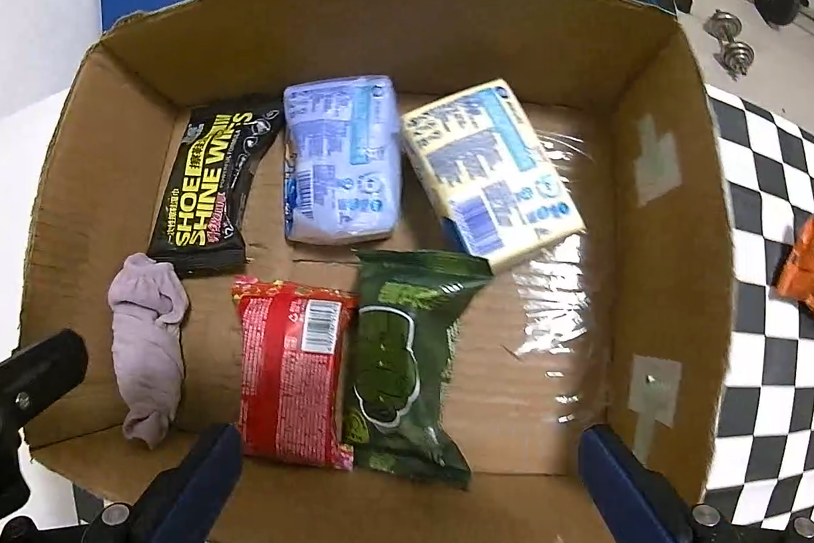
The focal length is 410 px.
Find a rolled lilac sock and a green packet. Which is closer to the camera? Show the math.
Rolled lilac sock: at (150, 344), depth ≈ 21.2 cm
Green packet: at (406, 364), depth ≈ 19.1 cm
Compare the depths: 19.1 < 21.2
Closer: green packet
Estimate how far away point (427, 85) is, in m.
0.232
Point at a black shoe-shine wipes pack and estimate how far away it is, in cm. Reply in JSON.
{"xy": [209, 188], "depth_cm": 22.8}
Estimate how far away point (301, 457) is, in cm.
20.4
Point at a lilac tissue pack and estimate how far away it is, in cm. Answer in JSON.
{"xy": [343, 161], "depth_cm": 21.3}
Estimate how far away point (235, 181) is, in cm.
23.0
